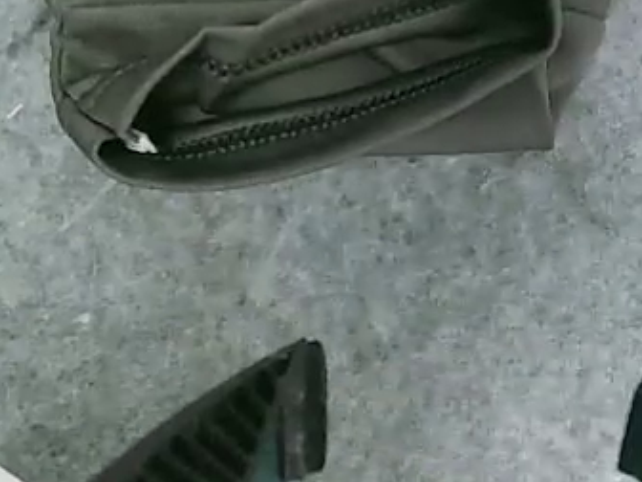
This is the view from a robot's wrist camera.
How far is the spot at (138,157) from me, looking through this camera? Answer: I'd estimate 0.193 meters.
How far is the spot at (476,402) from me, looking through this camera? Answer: I'd estimate 0.238 meters.
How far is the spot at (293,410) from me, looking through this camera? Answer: I'd estimate 0.120 meters.
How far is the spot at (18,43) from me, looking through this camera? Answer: I'd estimate 0.199 meters.
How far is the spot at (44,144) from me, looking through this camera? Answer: I'd estimate 0.203 meters.
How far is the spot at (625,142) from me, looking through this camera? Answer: I'd estimate 0.241 meters.
